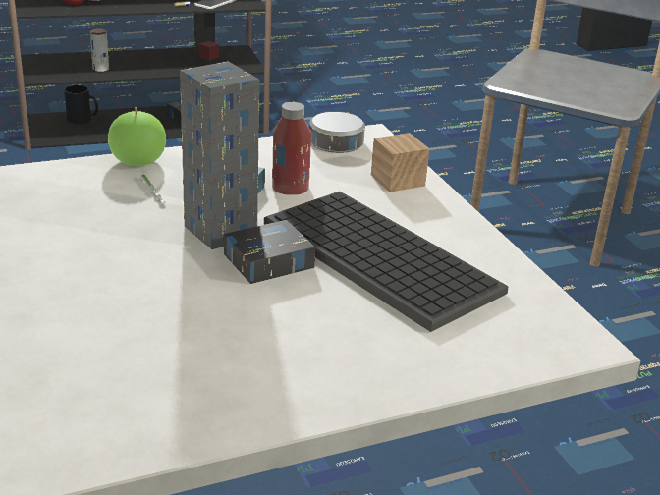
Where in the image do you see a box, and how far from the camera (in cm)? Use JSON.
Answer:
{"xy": [219, 150], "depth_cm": 113.9}

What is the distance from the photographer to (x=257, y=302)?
110.2 cm

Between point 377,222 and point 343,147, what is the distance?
244 millimetres

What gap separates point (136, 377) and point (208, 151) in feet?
0.966

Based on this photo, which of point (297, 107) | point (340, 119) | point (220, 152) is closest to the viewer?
point (220, 152)

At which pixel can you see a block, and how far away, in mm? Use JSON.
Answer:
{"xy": [400, 162], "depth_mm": 1343}

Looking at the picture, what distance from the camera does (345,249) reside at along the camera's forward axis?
46.52 inches

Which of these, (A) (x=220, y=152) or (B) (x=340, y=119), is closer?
(A) (x=220, y=152)

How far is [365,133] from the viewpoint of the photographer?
1.536 meters

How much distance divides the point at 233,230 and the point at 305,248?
0.107 m

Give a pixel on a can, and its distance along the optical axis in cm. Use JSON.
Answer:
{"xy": [337, 132], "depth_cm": 144.7}

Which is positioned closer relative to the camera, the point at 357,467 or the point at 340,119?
the point at 340,119

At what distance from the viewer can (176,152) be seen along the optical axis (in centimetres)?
143.6

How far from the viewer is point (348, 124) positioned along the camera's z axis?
4.834 feet

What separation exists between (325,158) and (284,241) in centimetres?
31.0

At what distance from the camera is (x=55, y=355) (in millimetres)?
1001

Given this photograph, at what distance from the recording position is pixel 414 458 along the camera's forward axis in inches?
80.59

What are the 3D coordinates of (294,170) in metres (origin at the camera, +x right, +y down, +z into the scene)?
(-0.049, -0.104, 1.318)

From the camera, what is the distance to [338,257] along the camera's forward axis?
1.170m

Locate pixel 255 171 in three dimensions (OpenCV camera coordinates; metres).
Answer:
(-0.090, -0.093, 1.185)
